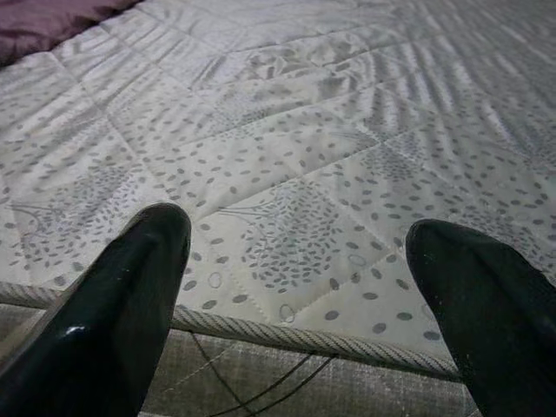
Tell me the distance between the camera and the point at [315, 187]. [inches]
11.3
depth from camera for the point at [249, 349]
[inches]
7.5
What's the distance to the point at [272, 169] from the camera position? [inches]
11.9
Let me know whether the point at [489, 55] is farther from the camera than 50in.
No.
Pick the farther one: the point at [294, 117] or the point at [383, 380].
point at [294, 117]
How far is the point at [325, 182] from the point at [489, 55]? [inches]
17.3
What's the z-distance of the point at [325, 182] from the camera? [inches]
11.5
